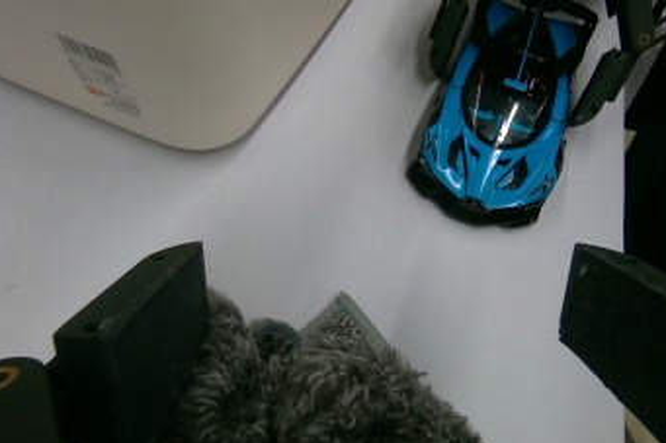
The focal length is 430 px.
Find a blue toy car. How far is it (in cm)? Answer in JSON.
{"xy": [487, 164], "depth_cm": 19.9}
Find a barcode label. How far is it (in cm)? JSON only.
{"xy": [75, 47], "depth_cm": 16.4}
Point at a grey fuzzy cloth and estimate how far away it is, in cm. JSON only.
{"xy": [309, 399], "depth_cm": 9.1}
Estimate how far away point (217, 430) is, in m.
0.082
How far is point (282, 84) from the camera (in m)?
0.226
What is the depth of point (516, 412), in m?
0.169
